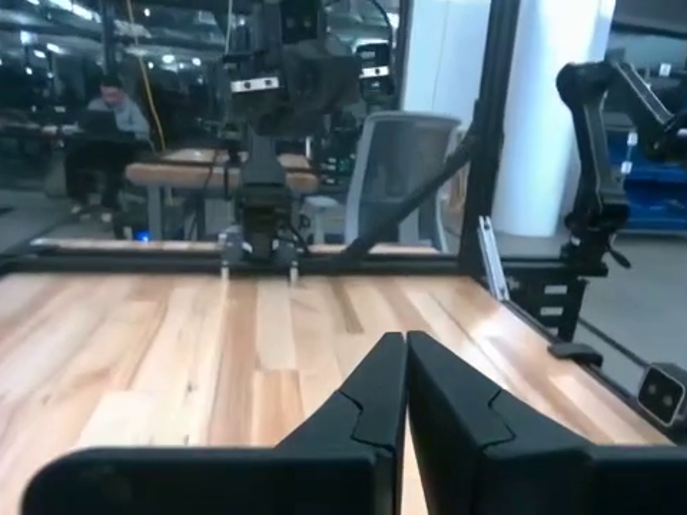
Is it pixel (319,70) or pixel (584,20) that's closer to the camera? Reply in plain English. -> Looks like pixel (319,70).
Is it pixel (302,26) or pixel (52,251) that's closer to the camera? Reply in plain English. -> Looks like pixel (302,26).
Is it pixel (567,335) or pixel (232,252) that's closer to the camera? Reply in plain English. -> Looks like pixel (232,252).
So how far away from us is pixel (518,122) in this picture? Reply in plain English. -> About 4084 mm.
Find the distance between pixel (584,20) and pixel (302,26). Reply in plain English. -> The distance is about 4263 mm.
